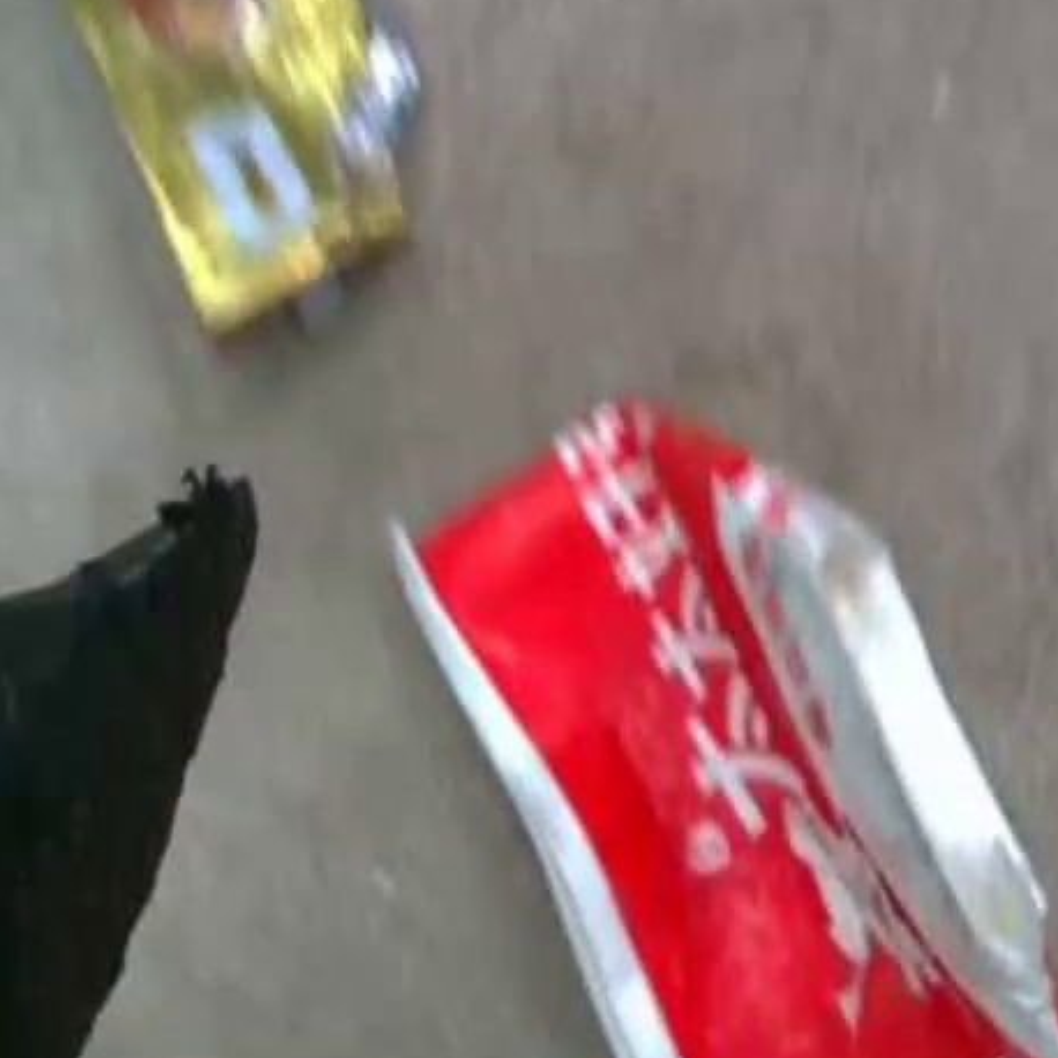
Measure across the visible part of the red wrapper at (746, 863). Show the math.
Physical size ≈ 8.4 cm
Edge pixels: (572, 942), (976, 760)
Size in pixels = sqrt((976 - 572)^2 + (942 - 760)^2) = 443 px
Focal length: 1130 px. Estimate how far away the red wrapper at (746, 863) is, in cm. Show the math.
Depth = focal length * physical size / size in pixels = 1130 * 8.4 / 443 = 21.4 cm
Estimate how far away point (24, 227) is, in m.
0.276
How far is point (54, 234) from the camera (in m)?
0.276
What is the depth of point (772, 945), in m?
0.228
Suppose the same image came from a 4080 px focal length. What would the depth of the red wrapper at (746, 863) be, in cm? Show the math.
Depth = focal length * physical size / size in pixels = 4080 * 8.4 / 443 = 77.4 cm
